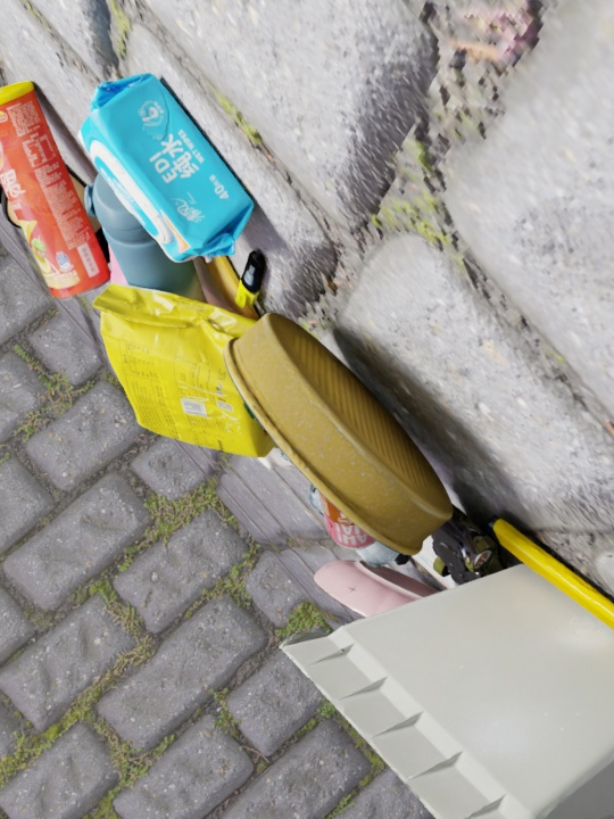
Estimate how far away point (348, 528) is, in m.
1.078
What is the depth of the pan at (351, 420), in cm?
80.6
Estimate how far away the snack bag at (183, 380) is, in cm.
97.1
